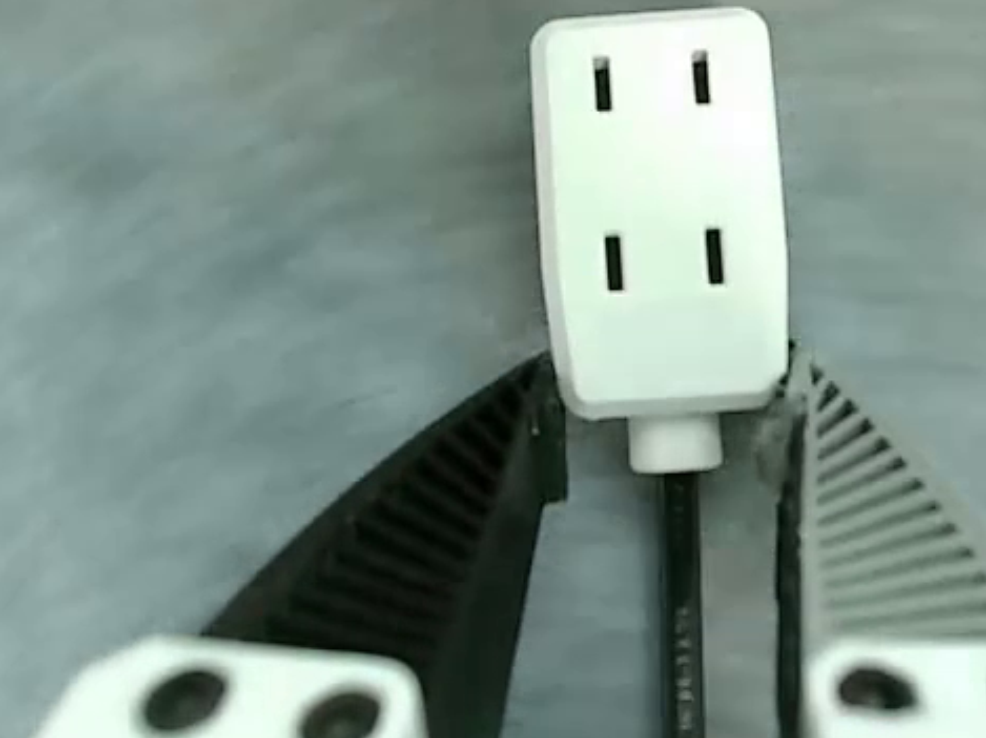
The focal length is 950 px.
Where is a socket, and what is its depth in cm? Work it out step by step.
Location: (659, 215)
Edge pixels: (650, 16), (672, 415)
Apparent size = √((672 − 650)² + (415 − 16)²) = 400 px
Real size ≈ 5.1 cm
Distance = focal length × real size ÷ apparent size = 950 × 5.1 ÷ 400 = 12.1 cm
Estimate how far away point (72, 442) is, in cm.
16.4
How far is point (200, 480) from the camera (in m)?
0.16
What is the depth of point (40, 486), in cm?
16.4
